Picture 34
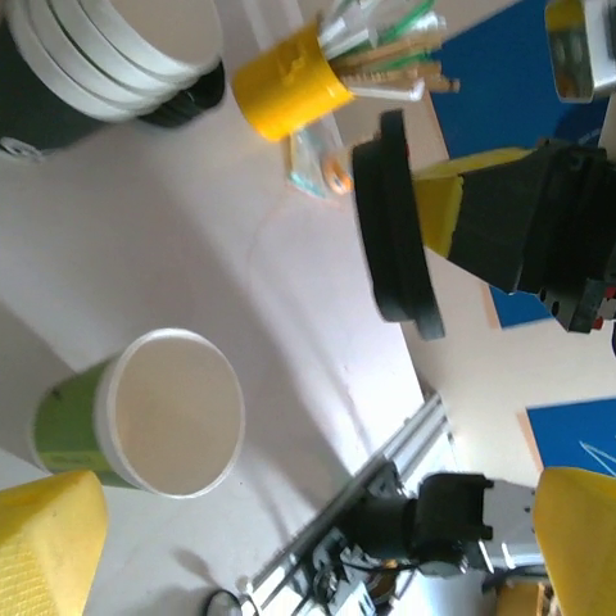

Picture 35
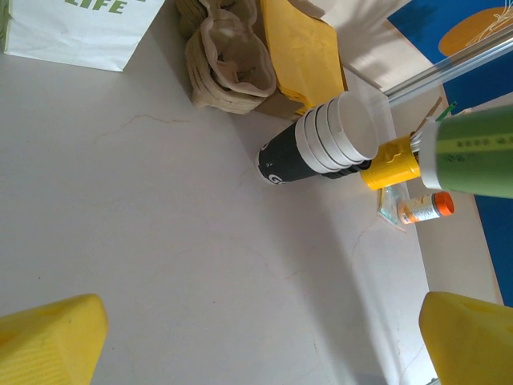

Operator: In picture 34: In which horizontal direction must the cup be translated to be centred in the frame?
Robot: Right
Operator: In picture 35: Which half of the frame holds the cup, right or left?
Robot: Right
